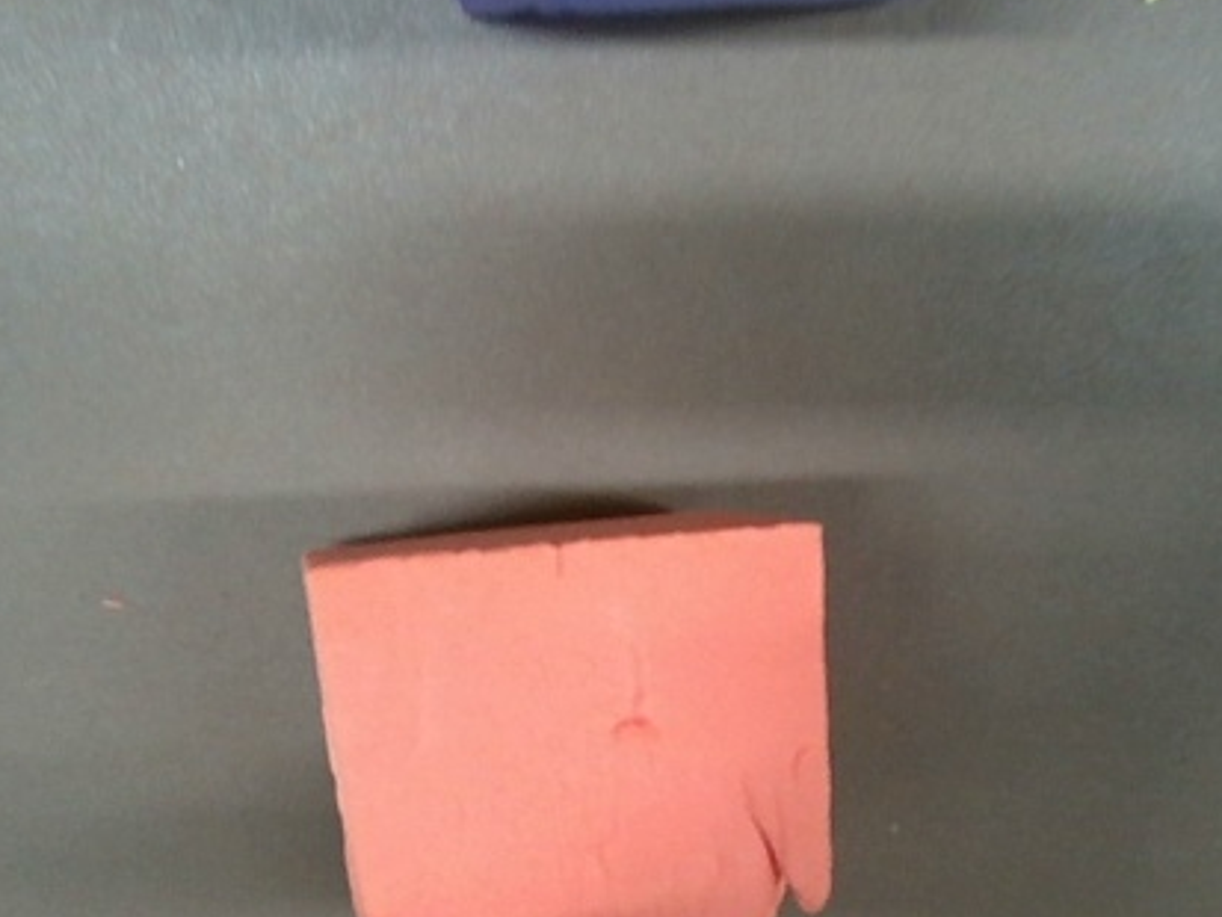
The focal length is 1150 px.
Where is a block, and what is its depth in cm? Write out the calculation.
Location: (578, 717)
Endpoints: (345, 839), (826, 776)
Apparent size = √((826 - 345)² + (839 - 776)²) = 485 px
Physical size ≈ 5.8 cm
Depth = focal length × physical size / apparent size = 1150 × 5.8 / 485 = 13.8 cm
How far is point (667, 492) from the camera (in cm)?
18.4
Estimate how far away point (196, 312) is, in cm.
17.3
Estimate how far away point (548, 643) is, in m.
0.13
